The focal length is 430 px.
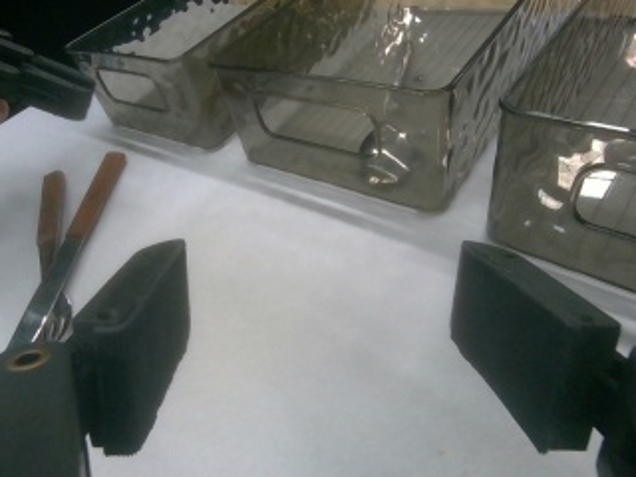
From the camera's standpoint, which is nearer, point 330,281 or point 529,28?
point 330,281

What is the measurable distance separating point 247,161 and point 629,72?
0.261m

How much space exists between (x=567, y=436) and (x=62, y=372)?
0.080m

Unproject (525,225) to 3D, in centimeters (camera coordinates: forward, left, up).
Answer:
(20.3, -9.3, 0.6)

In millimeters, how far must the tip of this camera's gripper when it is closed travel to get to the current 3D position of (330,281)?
117

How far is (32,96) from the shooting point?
26.3cm

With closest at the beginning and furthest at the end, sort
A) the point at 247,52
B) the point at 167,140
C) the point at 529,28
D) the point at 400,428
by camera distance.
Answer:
the point at 400,428 < the point at 529,28 < the point at 247,52 < the point at 167,140

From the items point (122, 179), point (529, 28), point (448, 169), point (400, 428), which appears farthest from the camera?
point (122, 179)

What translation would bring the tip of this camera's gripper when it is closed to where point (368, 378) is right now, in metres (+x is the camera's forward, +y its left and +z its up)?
(0.077, -0.022, -0.054)

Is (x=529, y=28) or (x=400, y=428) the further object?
(x=529, y=28)

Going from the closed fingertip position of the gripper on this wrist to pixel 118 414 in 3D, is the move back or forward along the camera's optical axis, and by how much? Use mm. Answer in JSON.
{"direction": "back", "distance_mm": 47}

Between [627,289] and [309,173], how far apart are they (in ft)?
0.572

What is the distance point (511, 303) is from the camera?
8.3 centimetres

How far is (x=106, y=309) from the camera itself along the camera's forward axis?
0.067 m

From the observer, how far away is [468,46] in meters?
0.362

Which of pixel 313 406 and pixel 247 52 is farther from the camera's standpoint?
pixel 247 52

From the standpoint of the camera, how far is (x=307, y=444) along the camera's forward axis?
0.175 metres

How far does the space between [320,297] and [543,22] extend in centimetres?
22.3

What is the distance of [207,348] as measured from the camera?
0.697 feet

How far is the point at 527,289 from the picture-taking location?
0.261 feet

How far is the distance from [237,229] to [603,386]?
0.726 feet

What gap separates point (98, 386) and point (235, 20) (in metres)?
0.302

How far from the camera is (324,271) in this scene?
9.20 inches

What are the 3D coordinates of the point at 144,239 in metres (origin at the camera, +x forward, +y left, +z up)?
(0.278, 0.116, -0.001)

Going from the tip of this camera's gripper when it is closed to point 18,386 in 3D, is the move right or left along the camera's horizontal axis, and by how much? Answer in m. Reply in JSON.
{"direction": "left", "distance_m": 0.039}

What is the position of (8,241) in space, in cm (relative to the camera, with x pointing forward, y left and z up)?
(30.5, 23.2, -0.2)

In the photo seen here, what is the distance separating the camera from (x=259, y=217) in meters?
0.272
